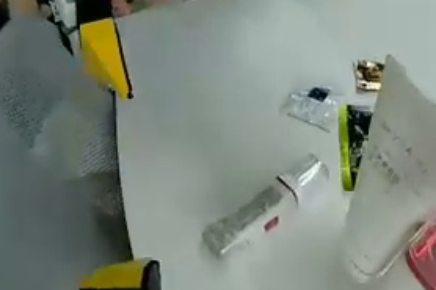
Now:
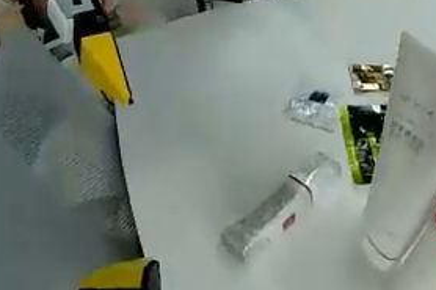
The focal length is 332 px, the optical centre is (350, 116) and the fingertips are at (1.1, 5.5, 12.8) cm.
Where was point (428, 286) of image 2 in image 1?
out of view
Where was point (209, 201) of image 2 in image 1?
[198, 197]
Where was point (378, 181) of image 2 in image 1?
[355, 202]
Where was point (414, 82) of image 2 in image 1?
[395, 114]
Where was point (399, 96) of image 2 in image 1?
[380, 124]
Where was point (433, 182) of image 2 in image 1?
[407, 216]
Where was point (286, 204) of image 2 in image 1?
[269, 207]
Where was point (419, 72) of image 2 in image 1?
[401, 105]
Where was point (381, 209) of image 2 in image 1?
[358, 230]
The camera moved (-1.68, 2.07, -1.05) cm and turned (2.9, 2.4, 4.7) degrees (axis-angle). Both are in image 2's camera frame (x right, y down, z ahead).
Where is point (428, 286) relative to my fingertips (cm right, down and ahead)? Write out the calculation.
In image 1: out of view, so can't triangulate
Depth by eye ~ 18.2 cm
Right of the camera ~ 4.8 cm
Down from the camera ~ 10.5 cm
From the fingertips = (right, down, depth) - fingertips = (4.8, 10.5, 18.2) - (1.1, 5.5, 12.8) = (3.7, 5.0, 5.4) cm
Would closing now pinch that exact spot? no
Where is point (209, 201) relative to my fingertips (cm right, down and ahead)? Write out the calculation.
In image 1: (198, 197)
Lens distortion: large, but it mostly cancels out here
With the camera's turn undone = (198, 197) rotated by (-2.9, -2.4, -4.7) degrees = (187, 230)
Disparity in y = 230 - 201 = 29 px
Pixels from centre = 230 - 116 = 114 px
Depth = (focal length * move down - pixels from centre * move ahead) / disparity = (332 * 2.07 - 114 * (-1.05)) / 29 = (687.24 - (-119.7)) / 29 = 806.94 / 29 = 27.8 cm
Right of the camera ~ -13.0 cm
Down from the camera ~ 7.8 cm
From the fingertips = (right, down, depth) - fingertips = (-13.0, 7.8, 27.8) - (1.1, 5.5, 12.8) = (-14.1, 2.3, 15.0) cm
Would closing now pinch that exact spot? no
